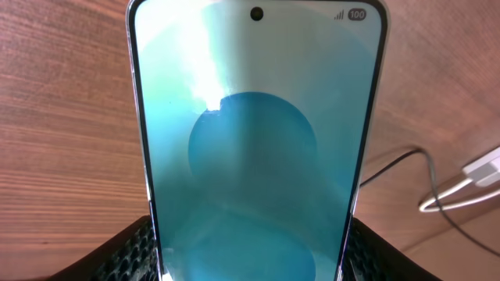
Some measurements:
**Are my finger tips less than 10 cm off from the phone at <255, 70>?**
Yes

